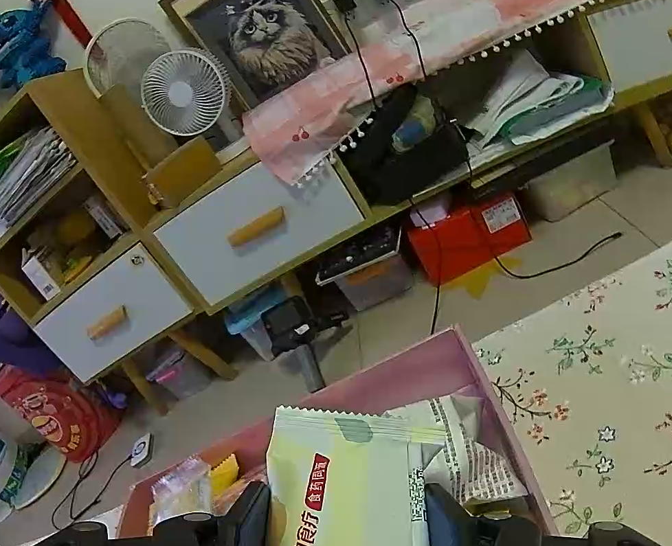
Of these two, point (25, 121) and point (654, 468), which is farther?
point (25, 121)

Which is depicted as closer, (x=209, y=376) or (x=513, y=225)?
(x=513, y=225)

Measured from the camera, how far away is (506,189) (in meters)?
0.913

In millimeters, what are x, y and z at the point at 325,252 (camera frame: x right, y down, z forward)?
(-21, -41, 1014)

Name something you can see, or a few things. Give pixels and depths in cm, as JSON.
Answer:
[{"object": "pink box", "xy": [413, 362], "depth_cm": 28.1}, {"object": "pale green snack packet", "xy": [352, 506], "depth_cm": 11.5}]

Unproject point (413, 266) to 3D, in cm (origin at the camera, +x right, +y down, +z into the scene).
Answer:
(16.2, -1.6, 107.0)

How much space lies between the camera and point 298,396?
94.7 centimetres

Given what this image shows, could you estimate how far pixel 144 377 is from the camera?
3.720ft

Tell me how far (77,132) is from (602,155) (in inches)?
40.35

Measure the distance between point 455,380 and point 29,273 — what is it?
1.023 metres

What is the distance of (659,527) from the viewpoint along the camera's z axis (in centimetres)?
16.0

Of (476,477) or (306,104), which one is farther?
(306,104)

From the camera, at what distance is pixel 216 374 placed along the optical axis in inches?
46.33

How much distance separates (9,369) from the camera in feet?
3.699

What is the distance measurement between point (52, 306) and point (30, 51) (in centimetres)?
58.4

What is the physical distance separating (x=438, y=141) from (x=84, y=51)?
0.780m

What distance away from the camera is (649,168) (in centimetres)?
94.9

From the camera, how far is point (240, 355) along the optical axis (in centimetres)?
115.9
